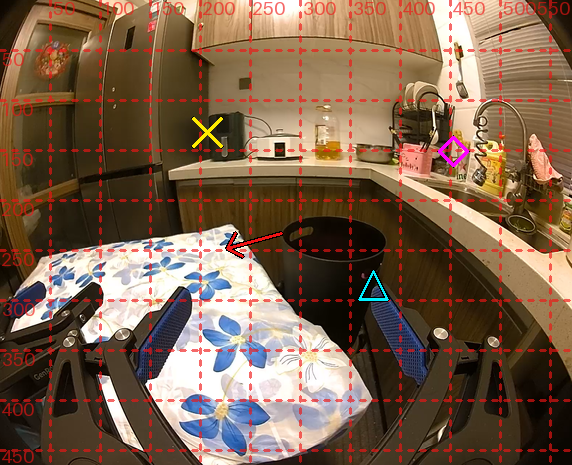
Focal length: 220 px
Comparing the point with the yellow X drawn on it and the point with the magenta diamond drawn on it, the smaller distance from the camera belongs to the point with the magenta diamond drawn on it.
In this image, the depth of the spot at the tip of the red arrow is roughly 58.5 centimeters.
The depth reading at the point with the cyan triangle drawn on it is 43.2 centimeters.
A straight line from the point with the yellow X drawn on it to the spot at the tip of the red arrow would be 117.1 centimeters long.
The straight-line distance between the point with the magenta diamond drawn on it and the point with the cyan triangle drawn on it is 110.2 centimeters.
